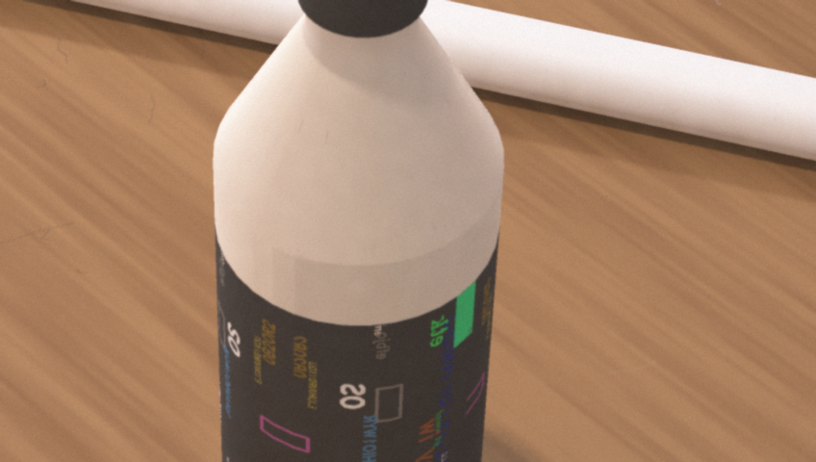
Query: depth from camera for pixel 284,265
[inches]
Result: 26.9 inches
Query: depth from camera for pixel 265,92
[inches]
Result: 26.7 inches
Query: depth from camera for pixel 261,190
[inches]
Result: 26.7 inches
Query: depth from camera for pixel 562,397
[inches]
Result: 33.4 inches
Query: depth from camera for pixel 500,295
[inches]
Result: 34.4 inches
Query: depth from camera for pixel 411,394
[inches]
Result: 28.2 inches
